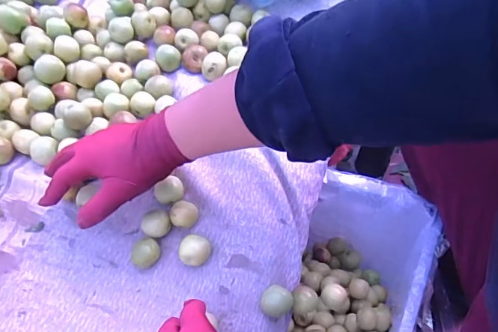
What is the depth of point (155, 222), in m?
0.43
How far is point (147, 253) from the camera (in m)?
0.43
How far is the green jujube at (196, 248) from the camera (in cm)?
42.7
